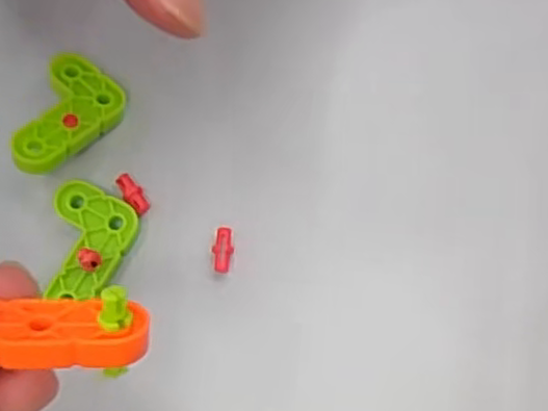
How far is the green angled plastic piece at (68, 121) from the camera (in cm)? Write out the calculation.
Edge pixels: (87, 58), (29, 173)
Actual span: about 3.6 cm
Span in the image = sqrt((87 - 29)^2 + (173 - 58)^2) = 129 px
Focal length: about 750 px
Distance = focal length * actual span / span in the image = 750 * 3.6 / 129 = 20.9 cm
